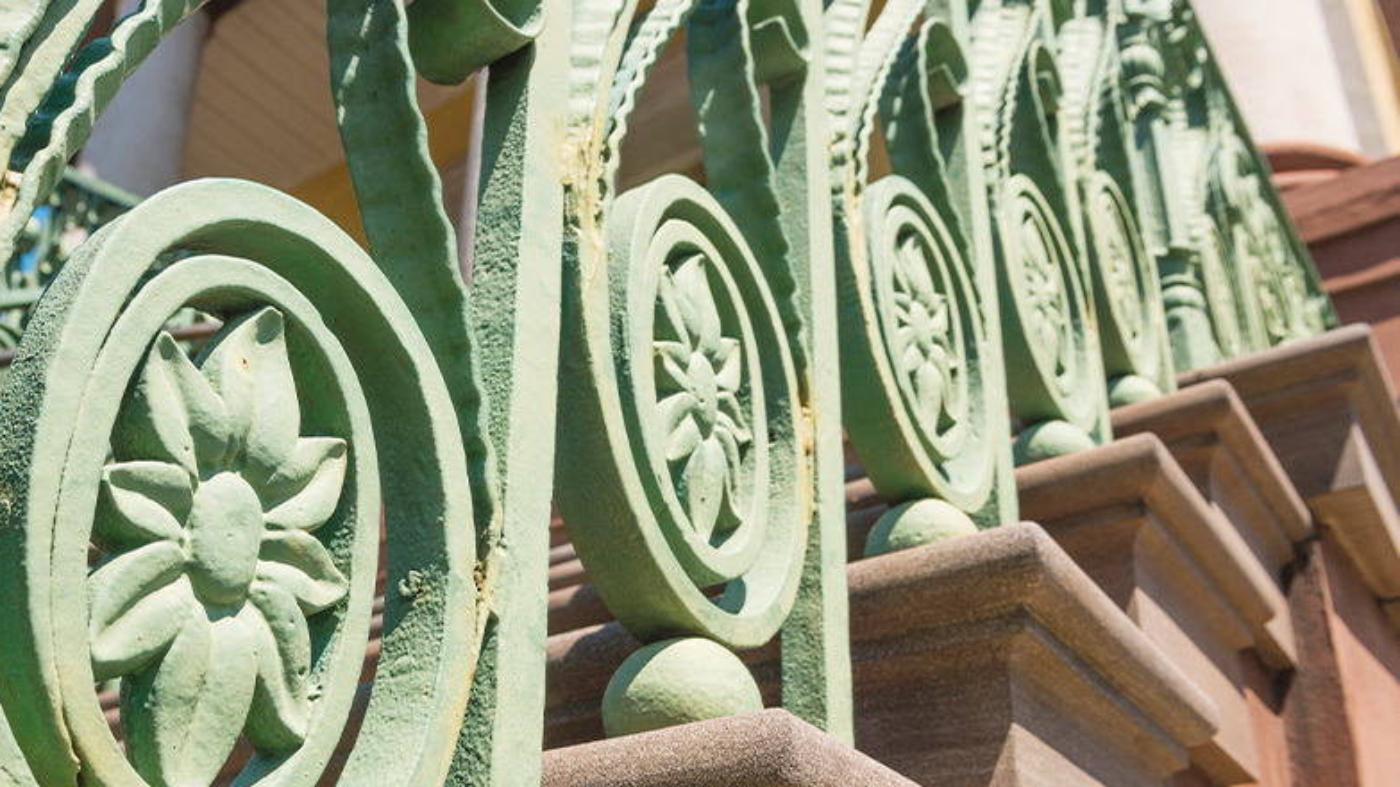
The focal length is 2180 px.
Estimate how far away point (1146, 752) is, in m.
1.220
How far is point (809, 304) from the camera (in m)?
0.984
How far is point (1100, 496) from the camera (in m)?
1.269
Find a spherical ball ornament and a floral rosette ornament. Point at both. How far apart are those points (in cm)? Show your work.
Spherical ball ornament: at (678, 687), depth ≈ 85.9 cm
Floral rosette ornament: at (213, 555), depth ≈ 67.4 cm
Offset across the image ≈ 16.1 cm
Depth offset = 85.9 - 67.4 = 18.5 cm
Distance = √(offset across the image² + depth offset²) = √(16.1² + 18.5²) = 24.5 cm
